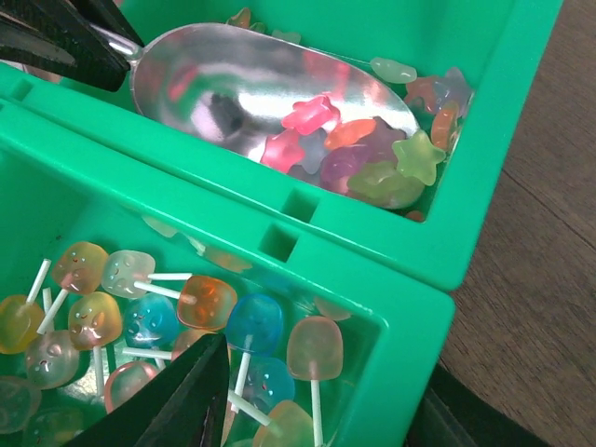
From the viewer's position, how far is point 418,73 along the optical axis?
0.17 metres

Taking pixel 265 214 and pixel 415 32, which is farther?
pixel 415 32

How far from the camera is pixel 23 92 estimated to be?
10.1 cm

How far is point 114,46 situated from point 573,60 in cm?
20.0

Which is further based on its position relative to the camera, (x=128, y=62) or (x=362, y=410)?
(x=128, y=62)

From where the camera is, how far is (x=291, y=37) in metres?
0.18

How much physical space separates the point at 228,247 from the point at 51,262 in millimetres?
135

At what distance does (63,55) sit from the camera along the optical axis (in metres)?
0.13

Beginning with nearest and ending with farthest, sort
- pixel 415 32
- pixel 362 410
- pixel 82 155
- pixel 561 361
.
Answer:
pixel 362 410 < pixel 82 155 < pixel 561 361 < pixel 415 32

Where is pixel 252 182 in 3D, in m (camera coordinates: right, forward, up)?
(-0.010, 0.082, 0.009)

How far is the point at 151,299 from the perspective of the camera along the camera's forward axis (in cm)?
15.1

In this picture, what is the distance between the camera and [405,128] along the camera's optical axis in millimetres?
142

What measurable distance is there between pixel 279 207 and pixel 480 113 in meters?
0.05

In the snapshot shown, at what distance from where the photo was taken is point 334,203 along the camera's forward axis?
7.8 centimetres

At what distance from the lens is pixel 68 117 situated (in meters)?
0.09

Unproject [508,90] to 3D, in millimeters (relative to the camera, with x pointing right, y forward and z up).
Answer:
(48, 81, 30)

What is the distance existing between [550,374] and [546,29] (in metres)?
0.11

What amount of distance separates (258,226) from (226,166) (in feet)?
0.06

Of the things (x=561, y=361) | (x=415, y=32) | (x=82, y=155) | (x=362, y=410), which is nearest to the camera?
(x=362, y=410)

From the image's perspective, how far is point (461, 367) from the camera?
133 mm

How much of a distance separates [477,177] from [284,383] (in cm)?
9.9

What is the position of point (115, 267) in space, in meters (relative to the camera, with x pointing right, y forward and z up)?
(-0.078, 0.157, -0.019)
